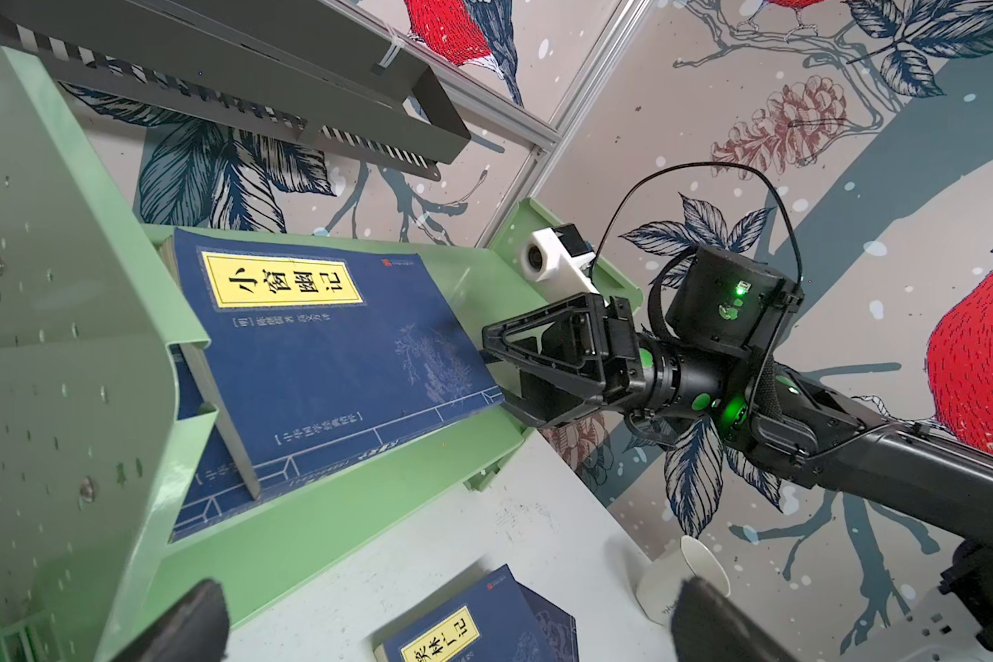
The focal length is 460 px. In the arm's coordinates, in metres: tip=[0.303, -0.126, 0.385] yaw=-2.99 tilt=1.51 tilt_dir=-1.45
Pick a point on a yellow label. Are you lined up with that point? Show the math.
Yellow label: at (282, 281)
Spot straight below the gripper: below the picture
Gap right in the picture: about -0.074 m
Gap up in the picture: about 0.195 m
Picture right, in the arm's axes = (cos(yaw), sin(yaw)) = (cos(-2.99), sin(-2.99)) = (-0.989, -0.151)
Picture up, in the arm's axes = (-sin(yaw), cos(yaw)) = (0.151, -0.989)
Move = gap right * picture right + gap up * picture up = -0.074 * (-0.989, -0.151) + 0.195 * (0.151, -0.989) = (0.103, -0.182) m
New position = tip + move = (0.303, -0.126) + (0.103, -0.182) = (0.406, -0.308) m
Distance to move = sqrt(0.103^2 + (-0.182)^2) = 0.209 m
Lined up (within 0.02 m)? 0.209 >= 0.02, so no
